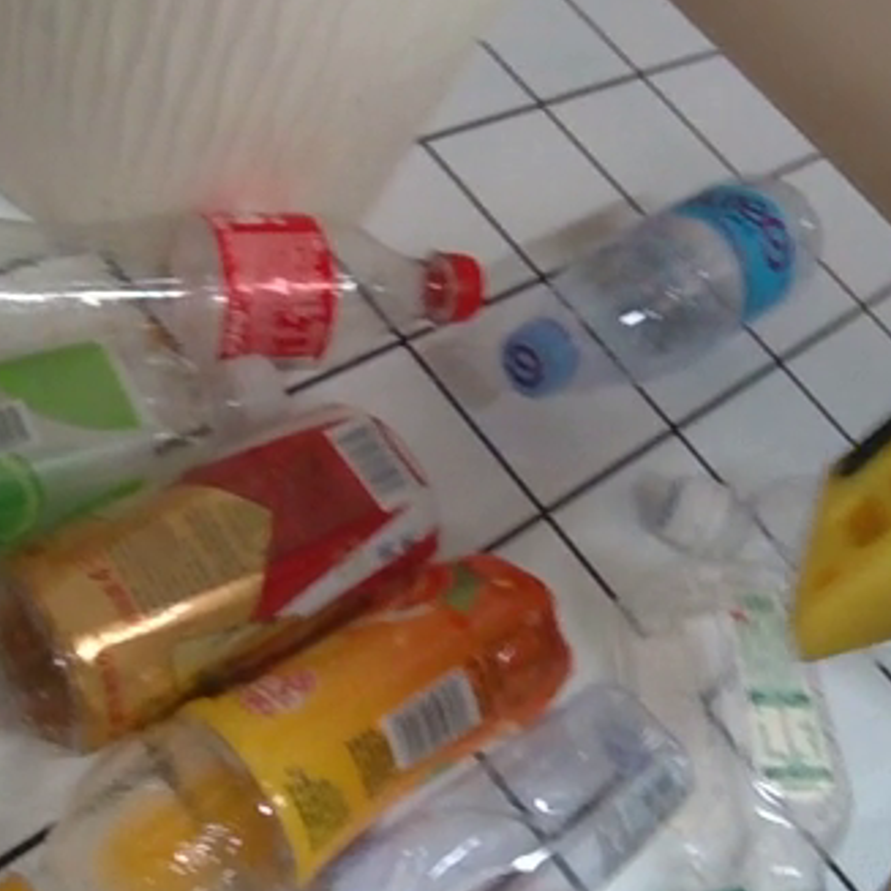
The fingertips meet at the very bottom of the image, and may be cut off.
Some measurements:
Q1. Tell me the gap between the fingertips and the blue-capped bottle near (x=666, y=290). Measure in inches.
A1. about 17.0 in

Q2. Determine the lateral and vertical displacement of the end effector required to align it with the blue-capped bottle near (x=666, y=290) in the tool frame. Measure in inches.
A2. right: 5.5 in / down: 2.5 in

